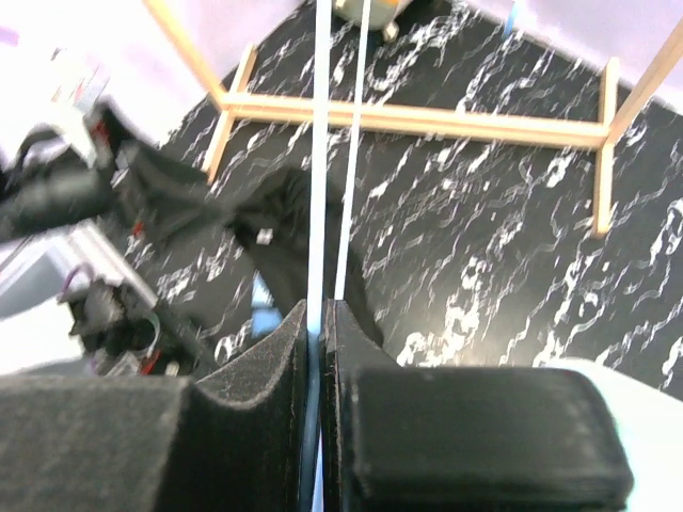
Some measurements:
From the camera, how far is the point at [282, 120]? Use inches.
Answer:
27.7 in
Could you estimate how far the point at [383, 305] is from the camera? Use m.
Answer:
0.579 m
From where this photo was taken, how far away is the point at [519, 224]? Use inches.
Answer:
22.7 in
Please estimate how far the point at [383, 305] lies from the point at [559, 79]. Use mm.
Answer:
442 mm
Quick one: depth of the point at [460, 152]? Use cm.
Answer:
63.0 cm
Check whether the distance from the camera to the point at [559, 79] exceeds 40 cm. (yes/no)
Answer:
yes
